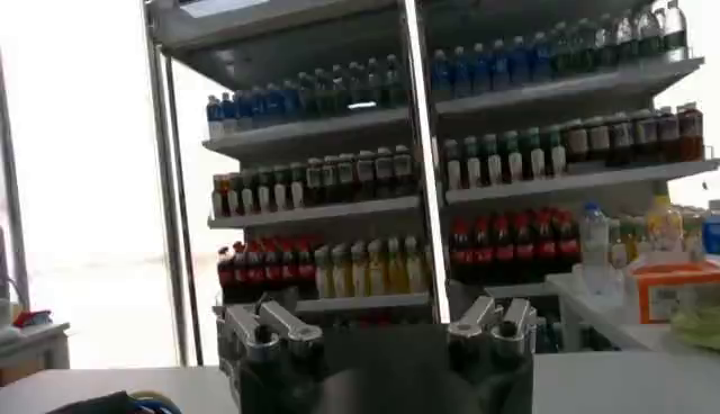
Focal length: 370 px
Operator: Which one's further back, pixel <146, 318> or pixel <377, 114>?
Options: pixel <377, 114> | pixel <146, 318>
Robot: pixel <146, 318>
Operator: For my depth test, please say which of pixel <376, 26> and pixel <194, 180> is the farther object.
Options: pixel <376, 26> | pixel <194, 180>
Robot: pixel <194, 180>
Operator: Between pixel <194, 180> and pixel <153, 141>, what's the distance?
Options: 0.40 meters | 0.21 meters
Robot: 0.40 meters
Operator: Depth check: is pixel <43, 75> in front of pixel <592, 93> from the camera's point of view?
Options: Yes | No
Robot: No
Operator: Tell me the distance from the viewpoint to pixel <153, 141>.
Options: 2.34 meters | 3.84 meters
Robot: 2.34 meters
